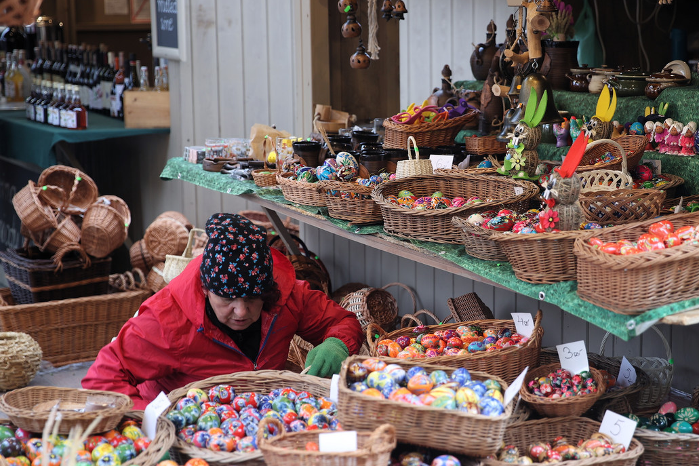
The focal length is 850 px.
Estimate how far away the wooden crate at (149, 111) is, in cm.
555.5
